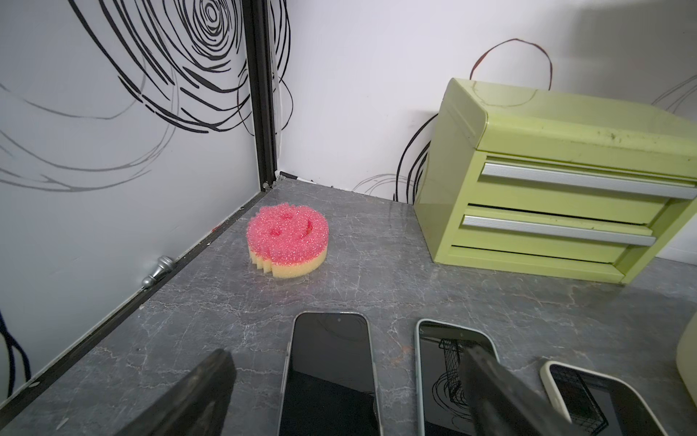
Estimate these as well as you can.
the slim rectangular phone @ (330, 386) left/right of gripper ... Left
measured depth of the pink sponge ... 11.7 inches
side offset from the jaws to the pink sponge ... Left by 2.8 inches
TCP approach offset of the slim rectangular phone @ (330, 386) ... 2.2 inches
